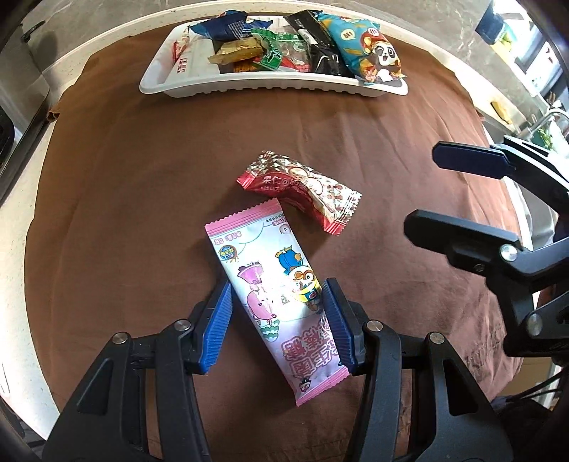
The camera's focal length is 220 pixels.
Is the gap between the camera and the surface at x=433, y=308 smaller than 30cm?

yes

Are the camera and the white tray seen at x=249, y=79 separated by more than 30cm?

no

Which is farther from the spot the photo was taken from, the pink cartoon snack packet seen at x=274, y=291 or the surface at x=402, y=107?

surface at x=402, y=107

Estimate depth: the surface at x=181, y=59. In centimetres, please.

15.1

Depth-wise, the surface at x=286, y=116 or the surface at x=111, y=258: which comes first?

surface at x=111, y=258

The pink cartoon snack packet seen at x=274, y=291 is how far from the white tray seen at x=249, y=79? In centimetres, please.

16.2

